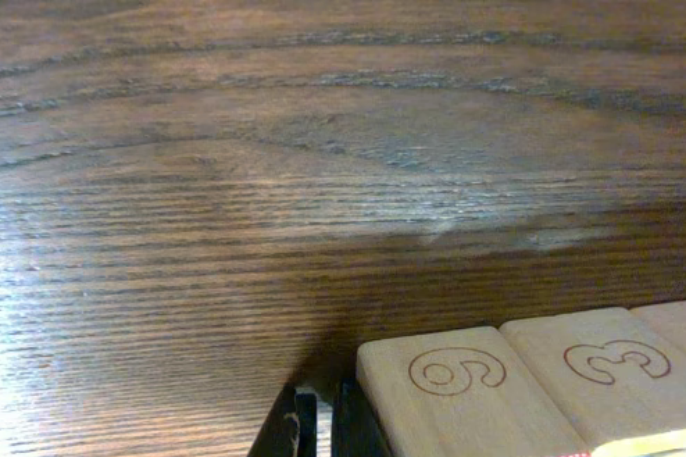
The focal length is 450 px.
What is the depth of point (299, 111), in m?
0.066
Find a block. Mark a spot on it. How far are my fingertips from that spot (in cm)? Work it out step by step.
Where the fingertips would meet: at (302, 410), depth: about 9.5 cm
Block: at (486, 443), depth: about 7.1 cm
Forward = object depth - fingertip depth = 7.1 - 9.5 = -2.4 cm
Right of the fingertips: about 2.9 cm
Down from the fingertips: about -0.3 cm
Straight-line distance = sqrt(forward^2 + right^2 + down^2) = sqrt((-2.4)^2 + 2.9^2 + (-0.3)^2) = 3.8 cm
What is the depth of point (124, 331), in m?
0.081
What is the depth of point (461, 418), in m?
0.075
